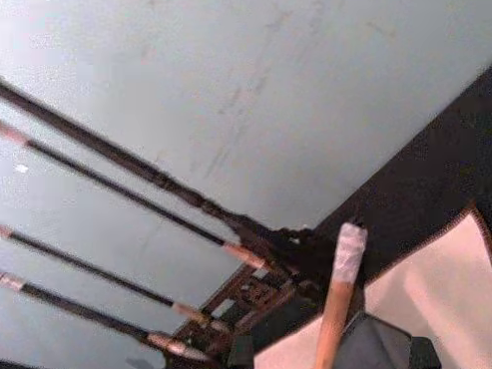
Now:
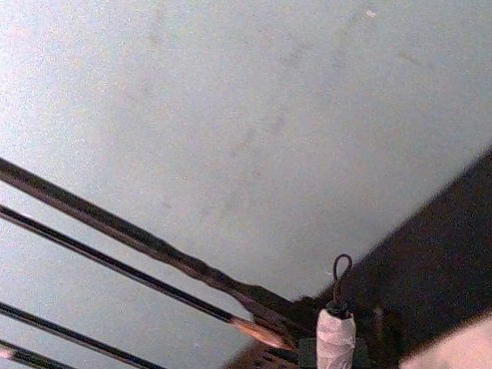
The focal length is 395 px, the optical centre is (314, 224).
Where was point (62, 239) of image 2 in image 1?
[79, 169]
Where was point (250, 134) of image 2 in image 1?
[237, 92]
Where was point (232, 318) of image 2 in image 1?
[223, 242]
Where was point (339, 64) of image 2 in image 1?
[316, 30]
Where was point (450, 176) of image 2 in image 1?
[412, 134]
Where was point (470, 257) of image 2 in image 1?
[423, 198]
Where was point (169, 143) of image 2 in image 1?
[162, 99]
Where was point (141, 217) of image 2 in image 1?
hidden
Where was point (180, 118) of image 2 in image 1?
[172, 76]
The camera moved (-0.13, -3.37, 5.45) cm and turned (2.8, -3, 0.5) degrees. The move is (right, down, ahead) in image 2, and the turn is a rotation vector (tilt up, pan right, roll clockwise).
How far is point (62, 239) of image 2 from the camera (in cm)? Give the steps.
Same point in image 1: (79, 169)
Lens distortion: small
With the camera's turn undone = (79, 169) rotated by (-2.8, 3, -0.5) degrees = (107, 192)
Parallax in y = 192 - 239 = -47 px
Pixels from centre = 192 - 224 = -32 px
Depth = (focal length · move down - pixels from centre · move ahead) / parallax = (395 · (-3.37) - (-32) · 5.45) / (-47) = (-1331.15 - (-174.4)) / (-47) = -1156.75 / (-47) = 24.6 cm
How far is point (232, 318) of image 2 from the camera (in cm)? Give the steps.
Same point in image 1: (223, 242)
Lens distortion: small
With the camera's turn undone = (223, 242) rotated by (-2.8, 3, -0.5) degrees = (245, 262)
Parallax in y = 262 - 318 = -56 px
Pixels from centre = 262 - 224 = 38 px
Depth = (focal length · move down - pixels from centre · move ahead) / parallax = (395 · (-3.37) - 38 · 5.45) / (-56) = (-1331.15 - 207.1) / (-56) = -1538.25 / (-56) = 27.5 cm
